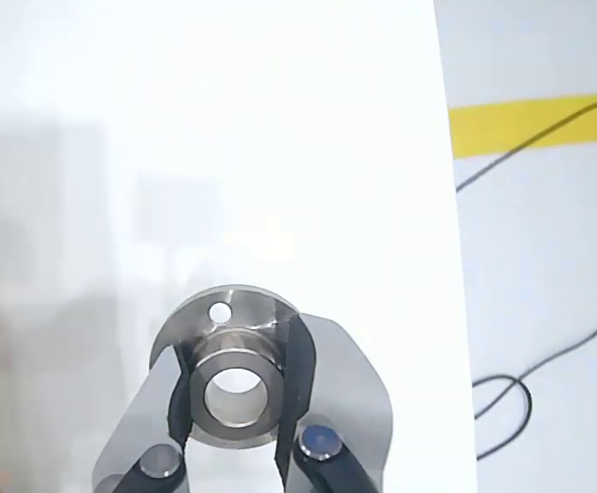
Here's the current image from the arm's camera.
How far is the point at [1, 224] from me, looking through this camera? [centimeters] about 25.1cm
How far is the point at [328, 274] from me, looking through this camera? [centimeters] about 27.2cm
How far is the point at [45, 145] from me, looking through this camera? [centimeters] about 25.9cm
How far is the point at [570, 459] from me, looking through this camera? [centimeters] about 87.3cm
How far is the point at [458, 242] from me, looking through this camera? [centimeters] about 28.3cm
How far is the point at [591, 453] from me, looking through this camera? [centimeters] about 88.1cm
